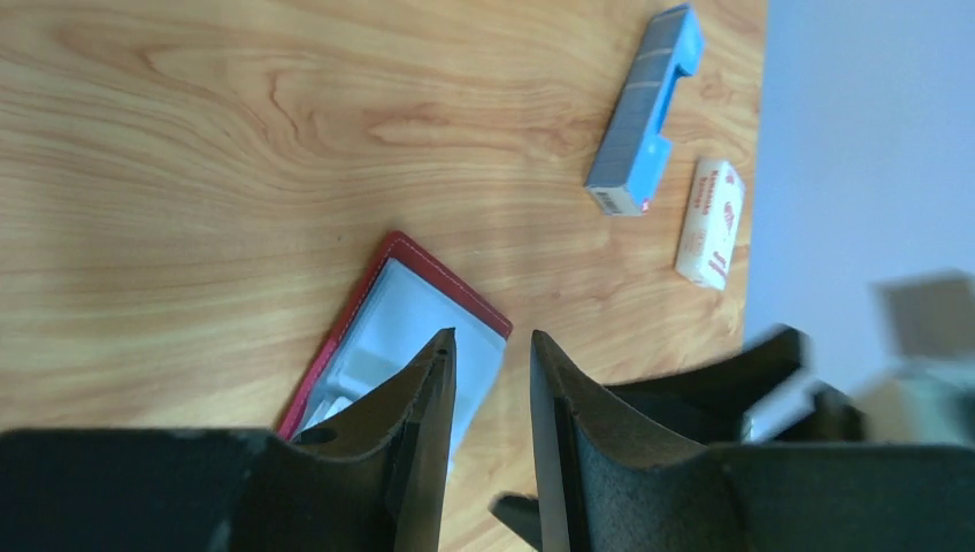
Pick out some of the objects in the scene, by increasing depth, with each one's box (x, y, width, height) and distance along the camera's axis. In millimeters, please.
1. blue and grey box: [585, 5, 120, 211]; 327 mm
2. white small box: [676, 158, 69, 132]; 457 mm

